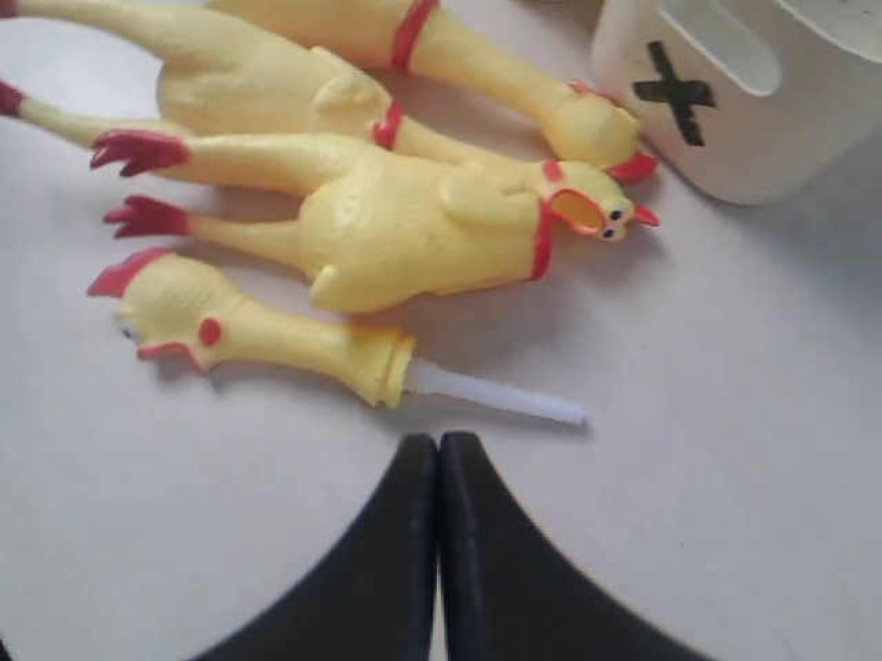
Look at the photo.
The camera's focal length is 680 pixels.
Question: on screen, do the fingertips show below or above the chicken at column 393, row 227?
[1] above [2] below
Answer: 2

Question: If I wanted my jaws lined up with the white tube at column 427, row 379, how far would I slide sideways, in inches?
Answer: 0.1 in left.

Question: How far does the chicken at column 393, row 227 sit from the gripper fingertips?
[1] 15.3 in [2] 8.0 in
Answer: 2

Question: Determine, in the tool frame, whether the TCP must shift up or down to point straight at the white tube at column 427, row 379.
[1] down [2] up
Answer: 1

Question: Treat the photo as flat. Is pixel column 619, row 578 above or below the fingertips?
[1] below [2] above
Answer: 1

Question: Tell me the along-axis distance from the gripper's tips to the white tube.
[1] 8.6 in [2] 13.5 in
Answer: 1

